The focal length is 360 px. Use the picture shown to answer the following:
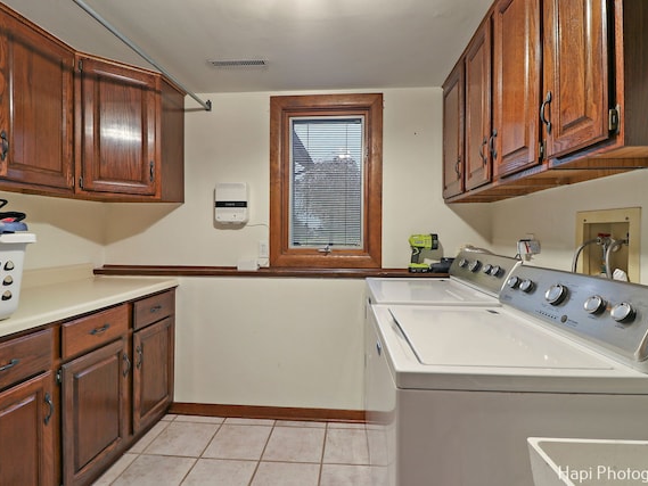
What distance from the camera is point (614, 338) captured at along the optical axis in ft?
2.71

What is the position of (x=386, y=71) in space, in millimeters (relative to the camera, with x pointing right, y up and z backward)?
(386, 1054, -2171)

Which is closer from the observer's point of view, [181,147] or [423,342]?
[423,342]

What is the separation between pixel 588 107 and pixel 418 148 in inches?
61.0

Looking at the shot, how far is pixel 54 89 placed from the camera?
5.76 feet

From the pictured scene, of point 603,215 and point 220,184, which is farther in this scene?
point 220,184

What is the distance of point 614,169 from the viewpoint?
110 cm

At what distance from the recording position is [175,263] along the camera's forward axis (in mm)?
2584

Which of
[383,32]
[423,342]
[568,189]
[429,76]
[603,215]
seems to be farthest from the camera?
[429,76]

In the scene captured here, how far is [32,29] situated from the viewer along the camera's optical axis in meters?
1.61

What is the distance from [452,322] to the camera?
3.80ft

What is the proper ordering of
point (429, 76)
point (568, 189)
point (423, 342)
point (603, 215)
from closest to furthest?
point (423, 342), point (603, 215), point (568, 189), point (429, 76)

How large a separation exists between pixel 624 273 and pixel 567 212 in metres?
0.43

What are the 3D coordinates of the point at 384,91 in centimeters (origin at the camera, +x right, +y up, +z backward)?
(42, 104, -243)

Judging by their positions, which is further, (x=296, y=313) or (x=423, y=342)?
(x=296, y=313)

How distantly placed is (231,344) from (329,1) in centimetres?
203

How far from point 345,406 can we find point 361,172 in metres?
1.58

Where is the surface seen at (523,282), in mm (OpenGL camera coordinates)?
(751, -150, -1320)

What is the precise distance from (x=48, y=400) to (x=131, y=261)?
1333mm

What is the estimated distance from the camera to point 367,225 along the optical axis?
8.17ft

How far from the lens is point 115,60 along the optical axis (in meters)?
2.05

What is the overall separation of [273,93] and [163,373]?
2.00 m

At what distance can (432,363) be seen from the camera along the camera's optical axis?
0.81m
